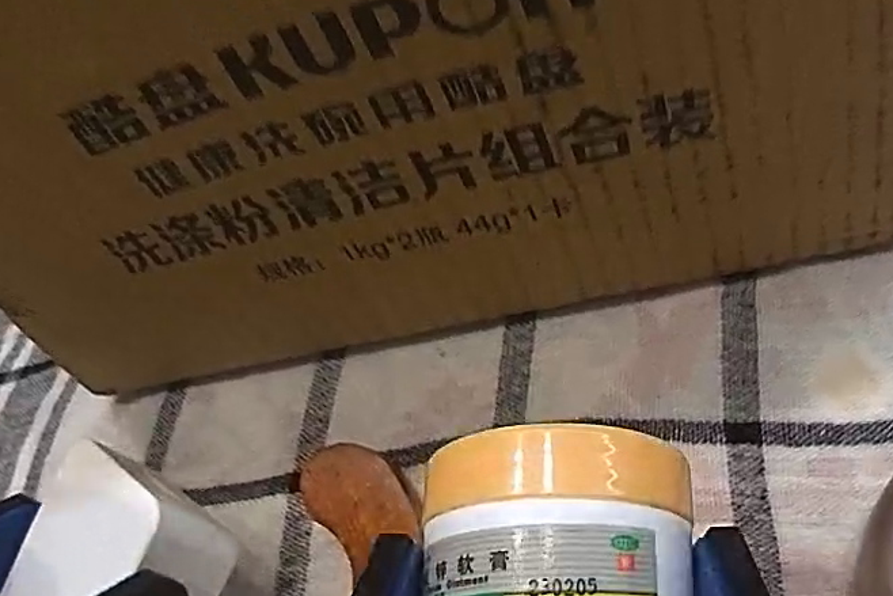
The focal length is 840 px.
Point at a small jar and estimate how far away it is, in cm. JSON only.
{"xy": [553, 534], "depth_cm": 9.9}
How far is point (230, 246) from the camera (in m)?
0.169
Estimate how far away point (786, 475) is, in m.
0.163
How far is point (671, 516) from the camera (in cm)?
10.8
